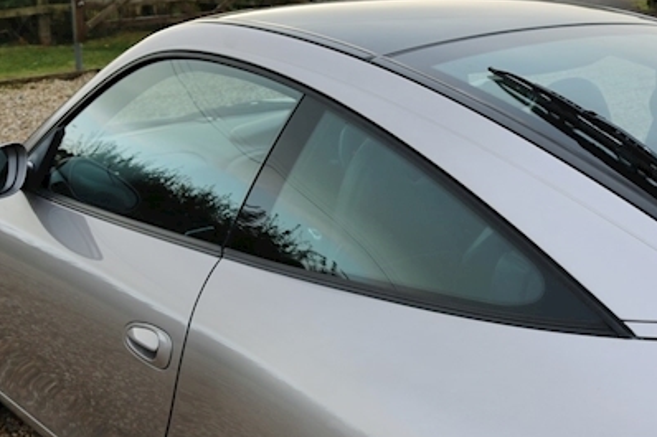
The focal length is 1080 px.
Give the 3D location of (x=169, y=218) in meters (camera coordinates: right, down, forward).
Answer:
(-0.38, 0.00, 2.64)

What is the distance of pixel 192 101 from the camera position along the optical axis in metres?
2.88

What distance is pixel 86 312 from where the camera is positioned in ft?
8.98

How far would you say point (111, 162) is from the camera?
9.77 ft

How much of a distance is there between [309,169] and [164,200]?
50cm

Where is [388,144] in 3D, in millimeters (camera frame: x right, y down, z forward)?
(123, -150, 2198)

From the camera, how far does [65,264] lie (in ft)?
9.37

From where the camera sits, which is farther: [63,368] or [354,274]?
[63,368]

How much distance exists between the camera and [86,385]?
2.83 m

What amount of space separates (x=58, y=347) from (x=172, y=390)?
25.0 inches

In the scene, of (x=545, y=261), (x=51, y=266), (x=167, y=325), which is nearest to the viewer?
(x=545, y=261)

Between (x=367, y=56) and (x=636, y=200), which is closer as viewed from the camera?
(x=636, y=200)

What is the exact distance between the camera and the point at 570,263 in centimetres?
182

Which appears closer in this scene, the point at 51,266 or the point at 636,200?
the point at 636,200

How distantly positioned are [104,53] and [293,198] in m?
11.7

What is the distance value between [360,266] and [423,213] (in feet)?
0.55

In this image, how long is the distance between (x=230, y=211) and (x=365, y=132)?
1.33 feet

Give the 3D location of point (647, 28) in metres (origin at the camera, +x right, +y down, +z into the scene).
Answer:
(0.86, -0.51, 2.88)

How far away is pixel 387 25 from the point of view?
268cm

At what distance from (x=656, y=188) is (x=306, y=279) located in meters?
0.72

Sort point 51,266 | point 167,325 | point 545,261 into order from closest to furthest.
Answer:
1. point 545,261
2. point 167,325
3. point 51,266

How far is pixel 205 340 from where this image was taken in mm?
2297

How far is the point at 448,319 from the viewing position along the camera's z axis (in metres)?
1.90
